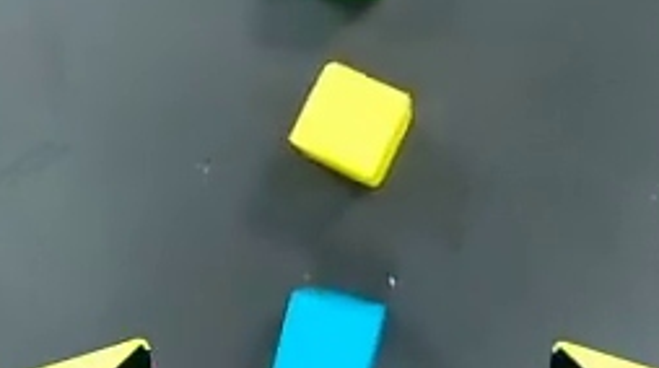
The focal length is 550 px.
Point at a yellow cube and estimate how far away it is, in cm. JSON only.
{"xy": [351, 128], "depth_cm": 17.7}
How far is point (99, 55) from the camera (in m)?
0.23
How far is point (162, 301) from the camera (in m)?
0.20
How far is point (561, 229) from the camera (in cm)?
19.1
